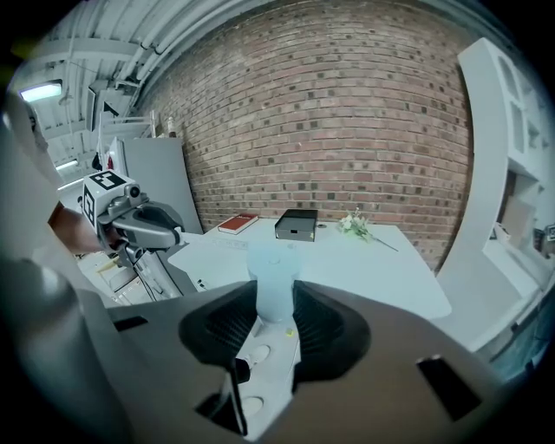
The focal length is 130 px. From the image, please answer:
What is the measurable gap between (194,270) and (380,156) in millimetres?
1081

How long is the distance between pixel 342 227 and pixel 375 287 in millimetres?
357

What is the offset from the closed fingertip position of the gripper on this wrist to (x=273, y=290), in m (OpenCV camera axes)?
(0.003, 0.010, 0.001)

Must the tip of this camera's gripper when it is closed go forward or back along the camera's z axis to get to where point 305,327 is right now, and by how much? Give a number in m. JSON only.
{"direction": "back", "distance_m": 0.021}

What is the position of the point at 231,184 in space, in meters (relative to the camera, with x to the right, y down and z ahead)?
(-0.358, -0.272, 0.955)

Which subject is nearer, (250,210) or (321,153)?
(321,153)

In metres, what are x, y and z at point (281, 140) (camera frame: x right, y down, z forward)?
(0.016, -0.469, 0.711)

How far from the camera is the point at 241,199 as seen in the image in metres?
0.978

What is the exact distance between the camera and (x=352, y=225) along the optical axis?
1.973ft

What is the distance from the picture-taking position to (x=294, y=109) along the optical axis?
0.610 metres

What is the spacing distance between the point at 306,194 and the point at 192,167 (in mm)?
1038

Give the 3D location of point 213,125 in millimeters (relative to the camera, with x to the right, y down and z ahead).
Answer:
(-489, -712, 802)

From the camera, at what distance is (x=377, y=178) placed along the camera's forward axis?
0.608m

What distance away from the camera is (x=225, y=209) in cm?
107.7

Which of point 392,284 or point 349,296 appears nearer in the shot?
point 349,296

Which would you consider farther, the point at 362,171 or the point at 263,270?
the point at 362,171

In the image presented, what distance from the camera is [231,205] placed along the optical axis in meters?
1.039

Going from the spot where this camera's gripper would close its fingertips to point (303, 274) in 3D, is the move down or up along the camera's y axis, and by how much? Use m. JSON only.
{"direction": "down", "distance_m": 0.143}

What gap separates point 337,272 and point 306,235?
0.238m

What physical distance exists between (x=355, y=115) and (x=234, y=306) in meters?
0.864

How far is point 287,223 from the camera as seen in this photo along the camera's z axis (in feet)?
2.331

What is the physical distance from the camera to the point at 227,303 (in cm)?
6.8

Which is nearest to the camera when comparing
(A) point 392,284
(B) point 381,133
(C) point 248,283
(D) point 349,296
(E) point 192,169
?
(D) point 349,296

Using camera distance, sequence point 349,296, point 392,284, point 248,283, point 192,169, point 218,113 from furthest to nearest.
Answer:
point 192,169 → point 218,113 → point 392,284 → point 248,283 → point 349,296

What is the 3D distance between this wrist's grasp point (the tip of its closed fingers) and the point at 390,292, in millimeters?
444

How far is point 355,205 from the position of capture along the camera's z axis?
2.348 feet

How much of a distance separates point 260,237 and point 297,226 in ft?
0.702
